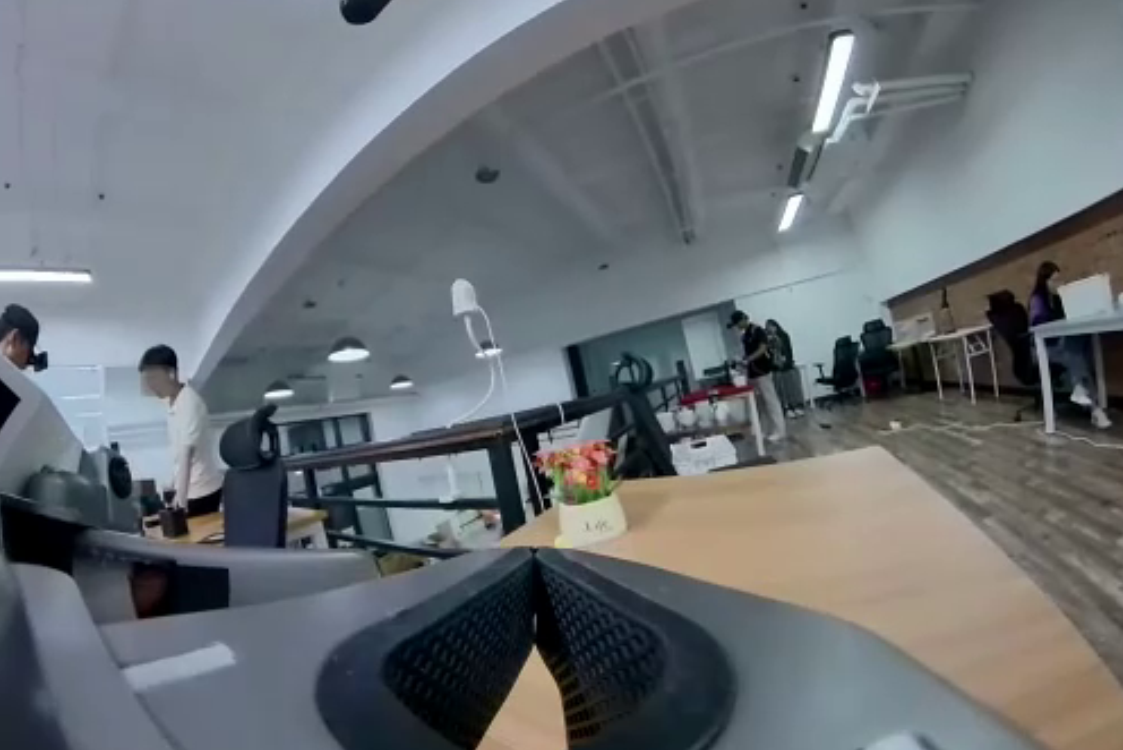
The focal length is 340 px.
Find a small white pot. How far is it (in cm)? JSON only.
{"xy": [594, 522], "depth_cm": 57.9}
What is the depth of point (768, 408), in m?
3.525
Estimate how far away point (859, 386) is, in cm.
371.4
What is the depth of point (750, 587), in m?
0.330
